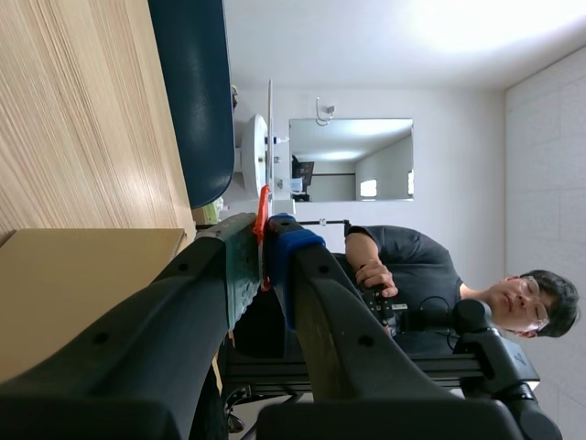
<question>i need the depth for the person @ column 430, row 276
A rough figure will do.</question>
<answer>1.1 m or so.</answer>
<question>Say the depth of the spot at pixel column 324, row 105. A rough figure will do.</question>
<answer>Around 2.7 m.</answer>
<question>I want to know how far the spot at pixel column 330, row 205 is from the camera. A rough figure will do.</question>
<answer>About 2.8 m from the camera.</answer>
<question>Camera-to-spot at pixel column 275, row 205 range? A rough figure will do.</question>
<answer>2.3 m or so.</answer>
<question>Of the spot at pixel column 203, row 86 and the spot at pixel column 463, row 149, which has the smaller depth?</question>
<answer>Should be the spot at pixel column 203, row 86.</answer>
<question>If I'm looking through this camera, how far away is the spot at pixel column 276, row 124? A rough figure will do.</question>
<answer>Estimated at 2.7 m.</answer>
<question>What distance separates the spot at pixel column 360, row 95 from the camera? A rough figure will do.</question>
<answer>Estimated at 2.7 m.</answer>
